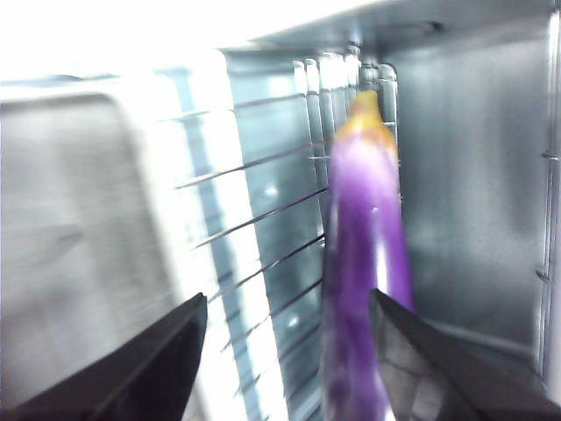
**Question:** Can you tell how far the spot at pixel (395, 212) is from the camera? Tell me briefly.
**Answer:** 18.1 cm or so.

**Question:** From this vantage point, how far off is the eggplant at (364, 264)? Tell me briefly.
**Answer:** I'd say 17.6 cm.

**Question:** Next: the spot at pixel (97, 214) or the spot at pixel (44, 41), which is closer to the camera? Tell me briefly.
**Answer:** That's the spot at pixel (44, 41).

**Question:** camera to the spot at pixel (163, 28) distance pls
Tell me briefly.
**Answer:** Approximately 17.9 cm.

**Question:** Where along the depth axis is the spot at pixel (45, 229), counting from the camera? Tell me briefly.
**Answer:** About 17.1 cm from the camera.

